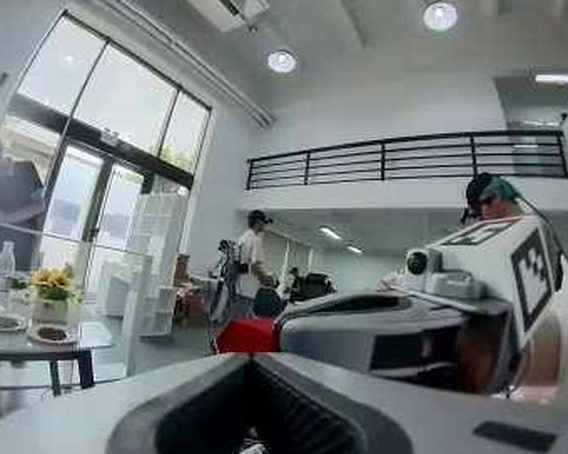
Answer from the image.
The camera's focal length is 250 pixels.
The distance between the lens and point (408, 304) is 0.155 meters.
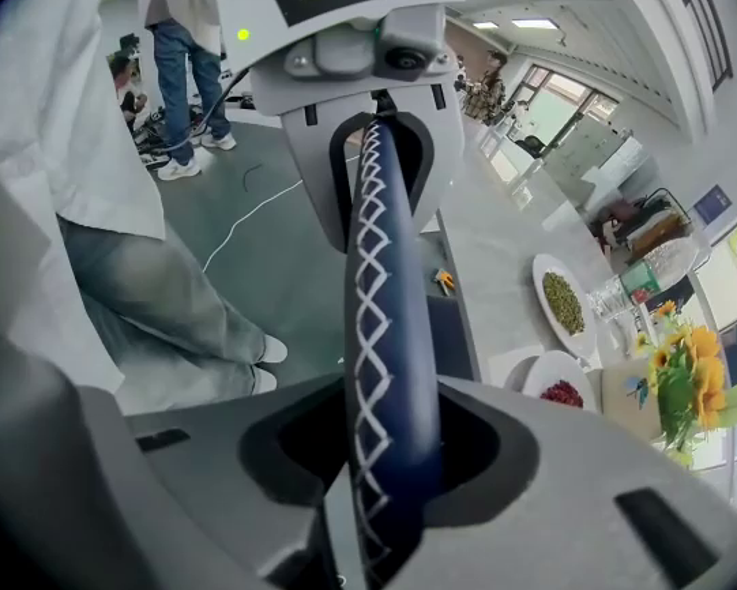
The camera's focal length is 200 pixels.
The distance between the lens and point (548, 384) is 0.144 meters.
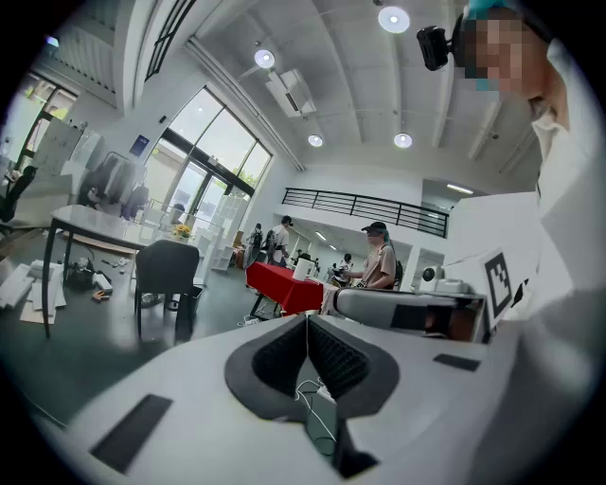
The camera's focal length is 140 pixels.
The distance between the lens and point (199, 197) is 3.660 meters.
